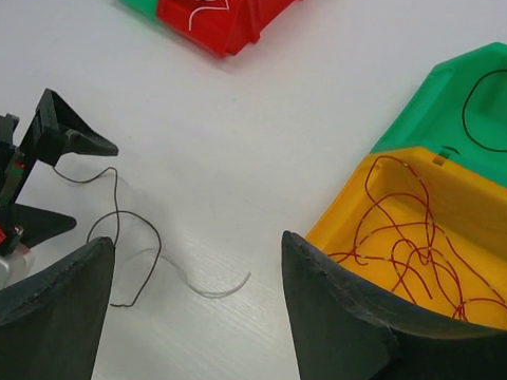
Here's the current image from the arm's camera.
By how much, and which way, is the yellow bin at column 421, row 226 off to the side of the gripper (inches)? 7.2in right.
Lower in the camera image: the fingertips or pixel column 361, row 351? Pixel column 361, row 351.
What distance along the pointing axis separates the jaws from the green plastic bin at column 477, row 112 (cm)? 21.9cm.
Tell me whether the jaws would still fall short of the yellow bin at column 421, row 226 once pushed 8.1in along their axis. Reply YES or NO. NO.
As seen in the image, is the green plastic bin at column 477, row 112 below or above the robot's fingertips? Above.
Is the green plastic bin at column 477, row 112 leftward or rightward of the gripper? Right.
